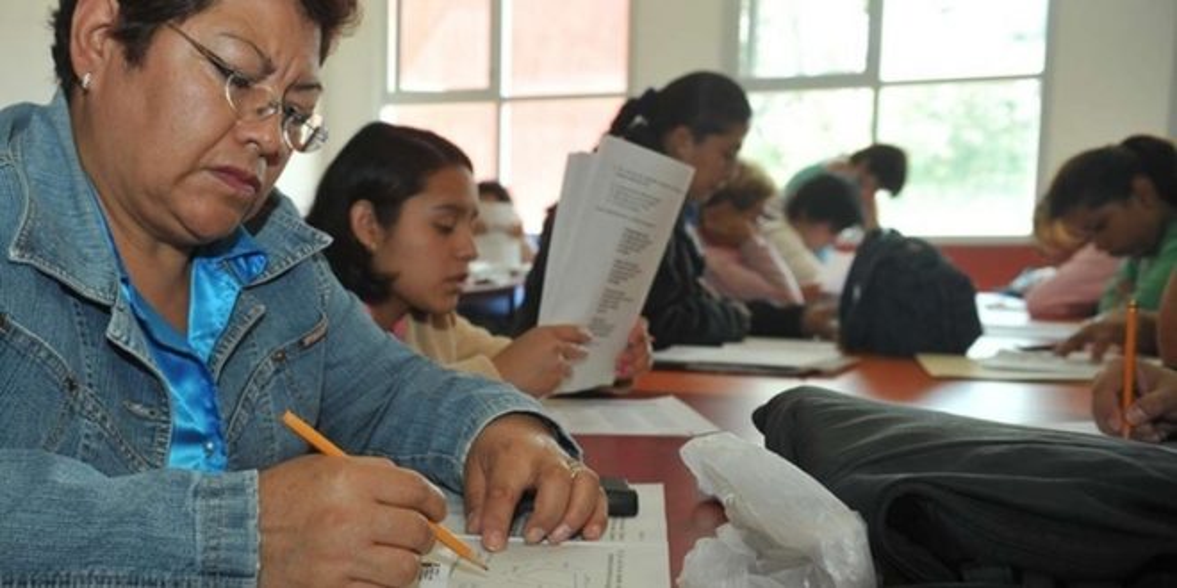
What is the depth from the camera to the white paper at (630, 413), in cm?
135.1
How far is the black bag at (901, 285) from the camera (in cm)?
217.8
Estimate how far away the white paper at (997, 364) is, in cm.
196.2
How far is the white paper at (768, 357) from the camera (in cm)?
193.5
